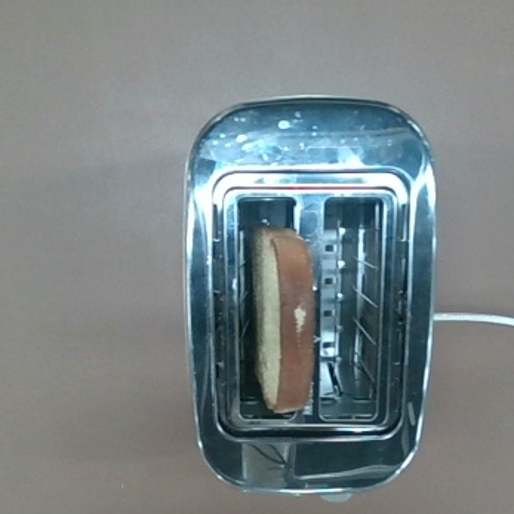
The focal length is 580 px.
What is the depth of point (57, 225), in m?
0.524
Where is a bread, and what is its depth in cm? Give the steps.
Pixel: (285, 298)
Edge pixels: (282, 228), (287, 411)
Size in pixels = √((287 - 282)² + (411 - 228)²) = 183 px
Real size ≈ 10.3 cm
Depth = focal length · real size / size in pixels = 580 · 10.3 / 183 = 32.6 cm
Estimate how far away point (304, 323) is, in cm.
29.9
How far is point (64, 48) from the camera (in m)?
0.493
